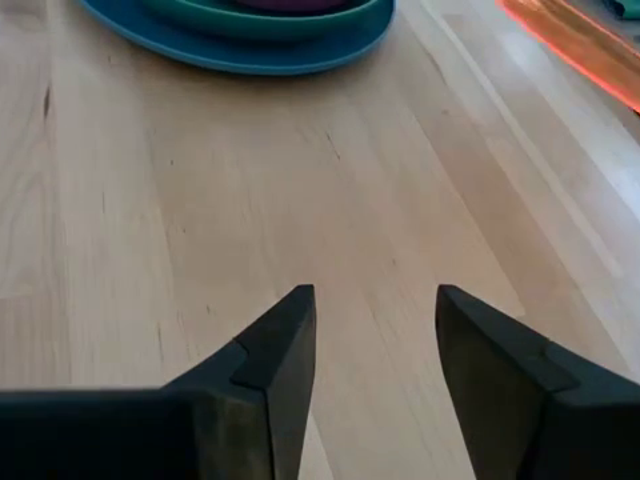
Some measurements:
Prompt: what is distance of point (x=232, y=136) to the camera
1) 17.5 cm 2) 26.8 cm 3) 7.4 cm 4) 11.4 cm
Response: 2

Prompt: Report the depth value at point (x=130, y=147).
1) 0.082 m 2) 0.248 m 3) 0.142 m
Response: 2

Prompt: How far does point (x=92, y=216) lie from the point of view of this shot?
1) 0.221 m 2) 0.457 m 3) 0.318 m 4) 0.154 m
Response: 1

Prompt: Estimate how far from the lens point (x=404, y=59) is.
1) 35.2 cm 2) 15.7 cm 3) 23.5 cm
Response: 1

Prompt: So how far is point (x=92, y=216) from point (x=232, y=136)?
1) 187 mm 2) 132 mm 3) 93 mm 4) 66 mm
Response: 3

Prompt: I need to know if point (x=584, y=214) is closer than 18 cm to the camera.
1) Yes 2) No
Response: 2

